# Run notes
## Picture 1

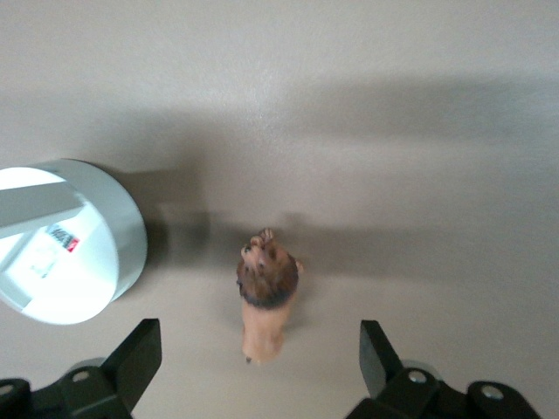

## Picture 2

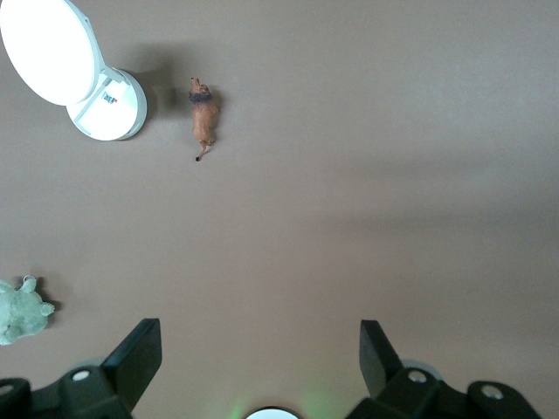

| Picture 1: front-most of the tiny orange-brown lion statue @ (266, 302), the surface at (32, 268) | the tiny orange-brown lion statue @ (266, 302) |
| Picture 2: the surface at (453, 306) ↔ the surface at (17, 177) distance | 83.9 cm |
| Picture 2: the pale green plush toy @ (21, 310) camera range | 61.7 cm |
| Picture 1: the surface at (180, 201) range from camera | 24.5 cm |
